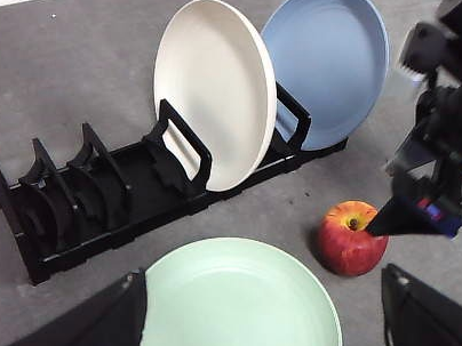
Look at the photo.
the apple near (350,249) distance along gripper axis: 34.7 centimeters
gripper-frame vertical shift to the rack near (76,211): 12.5 centimeters down
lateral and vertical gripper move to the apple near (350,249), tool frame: 8.5 centimeters to the right, then 17.7 centimeters down
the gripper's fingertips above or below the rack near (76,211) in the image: Below
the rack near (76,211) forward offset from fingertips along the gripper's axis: 32.4 centimeters
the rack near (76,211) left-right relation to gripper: Left
